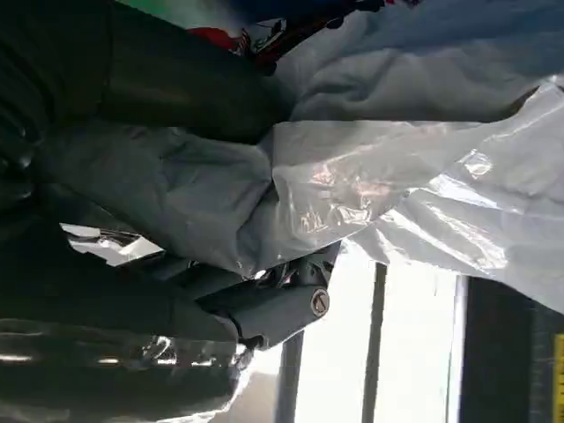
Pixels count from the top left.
Q: distance from camera to the spot at x=477, y=293? Round it.
A: 26 cm
Q: Find the depth of the spot at x=563, y=363. Round it.
A: 24 cm
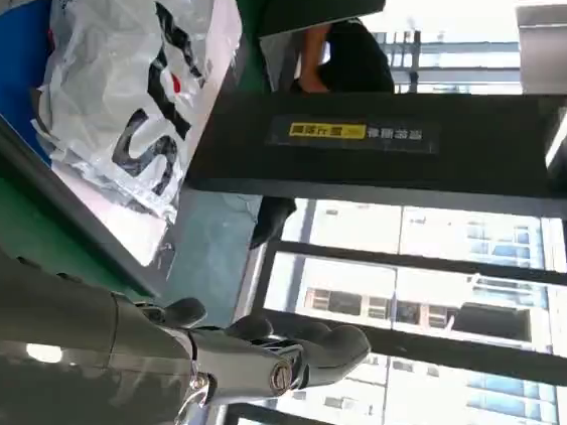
Q: distance from camera to the spot at x=320, y=185? Round it.
A: 46 cm
Q: Find the depth of the spot at x=541, y=111. Round it.
A: 45 cm
